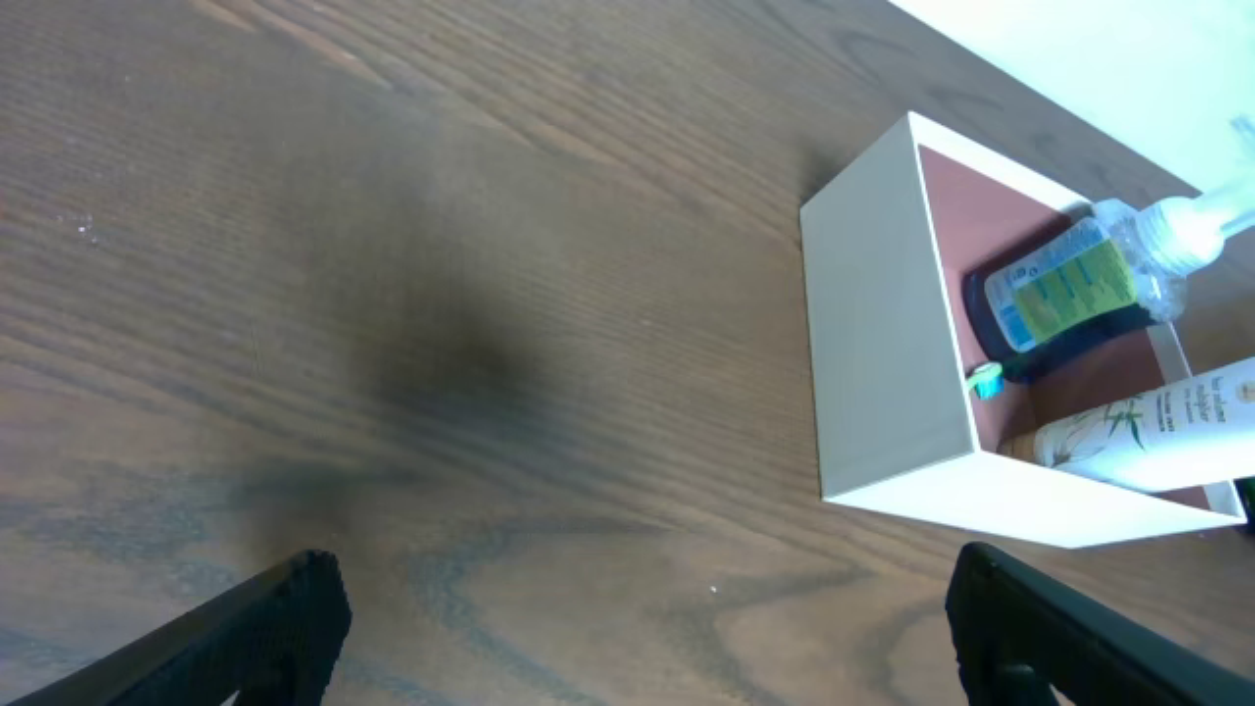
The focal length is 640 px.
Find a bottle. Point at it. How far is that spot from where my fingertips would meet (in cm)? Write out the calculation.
Where the fingertips would meet: at (625, 578), depth ≈ 9.5 cm
Bottle: at (1055, 297), depth ≈ 37.5 cm
Forward = object depth − fingertip depth = 37.5 − 9.5 = 28.0 cm
Right of the fingertips ≈ 25.3 cm
Down from the fingertips ≈ -6.7 cm
Distance = √(forward² + right² + down²) = √(28.0² + 25.3² + (-6.7)²) = 38.3 cm
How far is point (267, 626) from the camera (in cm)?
7.6
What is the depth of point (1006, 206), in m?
0.378
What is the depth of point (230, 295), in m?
0.239
